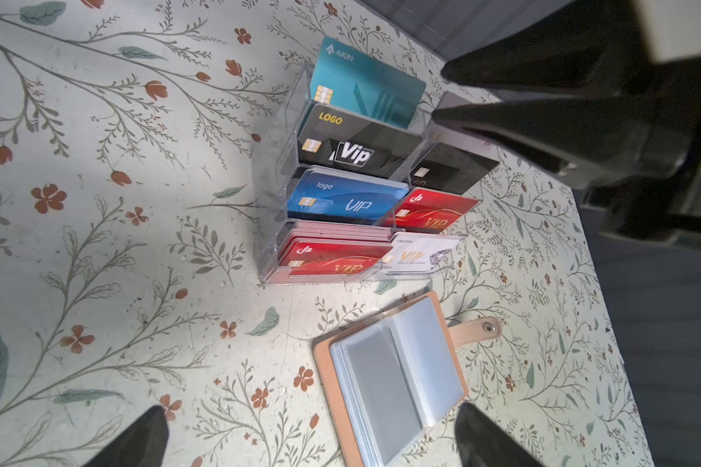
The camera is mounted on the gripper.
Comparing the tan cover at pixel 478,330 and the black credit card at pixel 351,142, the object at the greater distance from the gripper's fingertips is the tan cover.
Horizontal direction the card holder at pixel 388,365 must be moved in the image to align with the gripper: left.
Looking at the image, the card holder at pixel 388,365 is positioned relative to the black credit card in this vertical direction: down.
